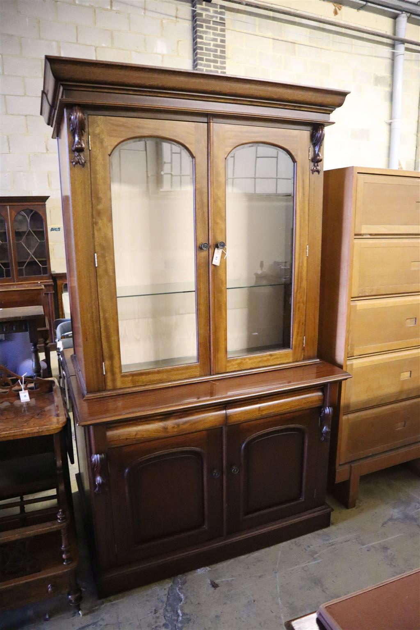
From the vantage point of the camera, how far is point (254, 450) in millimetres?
1905

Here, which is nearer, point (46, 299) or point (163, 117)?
point (163, 117)

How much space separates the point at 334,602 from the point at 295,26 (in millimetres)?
5524

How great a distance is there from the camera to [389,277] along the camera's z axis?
2.18 m

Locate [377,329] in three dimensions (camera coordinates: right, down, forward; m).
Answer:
(0.89, 0.08, 2.21)

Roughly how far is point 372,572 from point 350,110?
5.20 m

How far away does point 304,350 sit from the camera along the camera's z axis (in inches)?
80.4

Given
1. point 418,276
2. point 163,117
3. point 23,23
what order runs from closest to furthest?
point 163,117, point 418,276, point 23,23

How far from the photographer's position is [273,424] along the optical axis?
75.0 inches

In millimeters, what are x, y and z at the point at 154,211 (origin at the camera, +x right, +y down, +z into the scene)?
(-226, -426, 1713)

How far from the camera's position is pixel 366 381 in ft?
7.34

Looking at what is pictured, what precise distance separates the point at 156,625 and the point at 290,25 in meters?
5.57

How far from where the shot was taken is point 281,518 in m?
2.05

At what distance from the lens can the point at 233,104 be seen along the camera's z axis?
1676 mm

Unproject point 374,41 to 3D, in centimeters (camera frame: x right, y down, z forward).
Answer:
(202, -337, 515)

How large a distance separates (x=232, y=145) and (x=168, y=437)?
1.23 metres

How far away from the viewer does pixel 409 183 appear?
6.99 ft

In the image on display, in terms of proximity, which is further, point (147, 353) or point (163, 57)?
point (163, 57)

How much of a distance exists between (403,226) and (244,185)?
92 centimetres

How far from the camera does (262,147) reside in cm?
181

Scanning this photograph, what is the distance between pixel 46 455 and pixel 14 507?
22.9 inches

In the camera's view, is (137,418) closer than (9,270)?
Yes

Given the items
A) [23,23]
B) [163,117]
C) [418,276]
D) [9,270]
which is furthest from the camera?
[9,270]
